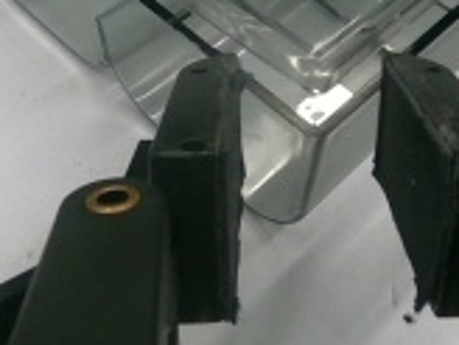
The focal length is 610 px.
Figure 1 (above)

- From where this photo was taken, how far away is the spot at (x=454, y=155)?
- 7.3cm from the camera.
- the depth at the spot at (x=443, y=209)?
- About 7.6cm.
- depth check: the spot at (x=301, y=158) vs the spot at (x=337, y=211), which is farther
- The spot at (x=337, y=211) is further away.
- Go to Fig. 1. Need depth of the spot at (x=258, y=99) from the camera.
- Maybe 9.4cm.
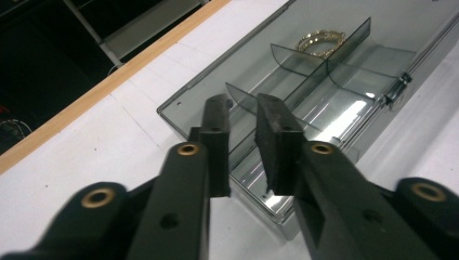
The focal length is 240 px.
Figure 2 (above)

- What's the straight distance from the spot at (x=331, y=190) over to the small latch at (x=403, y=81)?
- roughly 10.0cm
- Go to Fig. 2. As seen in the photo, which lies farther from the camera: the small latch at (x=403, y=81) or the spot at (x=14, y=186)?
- The spot at (x=14, y=186) lies farther out.
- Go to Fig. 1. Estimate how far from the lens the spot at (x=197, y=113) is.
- Depth: 8.5cm.
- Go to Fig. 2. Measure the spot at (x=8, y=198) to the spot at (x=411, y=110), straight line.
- About 38.2cm apart.
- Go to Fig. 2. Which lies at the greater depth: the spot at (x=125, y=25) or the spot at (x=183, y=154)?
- Probably the spot at (x=125, y=25).
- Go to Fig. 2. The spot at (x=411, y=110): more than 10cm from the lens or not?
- Yes.
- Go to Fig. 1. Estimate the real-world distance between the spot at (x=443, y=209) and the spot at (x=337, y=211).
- Approximately 6.2cm.
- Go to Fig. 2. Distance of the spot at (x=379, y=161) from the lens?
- Looks like 14.7cm.
